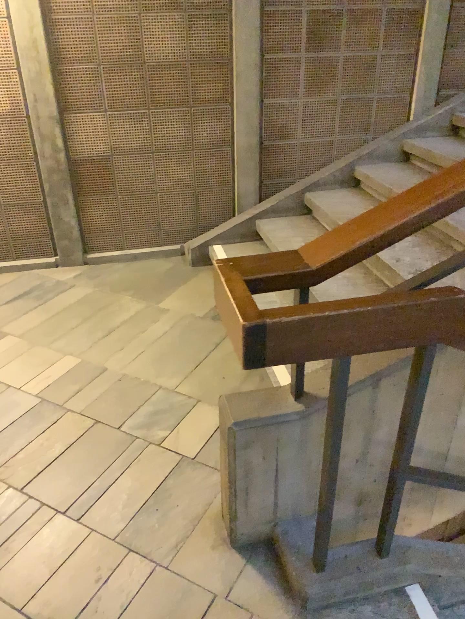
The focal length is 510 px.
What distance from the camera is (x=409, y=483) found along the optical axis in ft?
5.55

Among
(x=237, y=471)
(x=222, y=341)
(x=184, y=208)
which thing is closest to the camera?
(x=237, y=471)

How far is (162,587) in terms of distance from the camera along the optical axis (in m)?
1.48

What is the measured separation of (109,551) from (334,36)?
9.90ft

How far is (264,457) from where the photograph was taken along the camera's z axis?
143 cm

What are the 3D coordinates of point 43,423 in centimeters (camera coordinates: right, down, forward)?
(-77, 49, 211)

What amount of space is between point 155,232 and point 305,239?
1057mm

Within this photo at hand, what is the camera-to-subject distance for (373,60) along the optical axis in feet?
10.7

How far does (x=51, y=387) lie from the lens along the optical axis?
7.58 feet

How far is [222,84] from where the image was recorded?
3133 mm

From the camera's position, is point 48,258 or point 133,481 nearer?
point 133,481

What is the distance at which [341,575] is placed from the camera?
1.44m

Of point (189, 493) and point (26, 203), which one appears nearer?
point (189, 493)

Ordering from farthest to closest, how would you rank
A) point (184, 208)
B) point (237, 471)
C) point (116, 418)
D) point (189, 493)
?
1. point (184, 208)
2. point (116, 418)
3. point (189, 493)
4. point (237, 471)

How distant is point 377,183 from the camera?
10.4 ft

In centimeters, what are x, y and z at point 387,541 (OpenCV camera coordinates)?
(45, 69, 149)

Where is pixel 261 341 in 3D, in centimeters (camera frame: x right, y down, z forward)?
(6, 8, 101)

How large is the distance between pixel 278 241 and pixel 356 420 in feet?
5.93

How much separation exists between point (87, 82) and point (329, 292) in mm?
1874

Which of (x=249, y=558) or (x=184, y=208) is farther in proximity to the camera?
(x=184, y=208)

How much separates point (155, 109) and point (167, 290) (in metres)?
1.10

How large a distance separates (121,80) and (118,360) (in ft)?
5.47

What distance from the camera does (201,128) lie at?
3.22 m
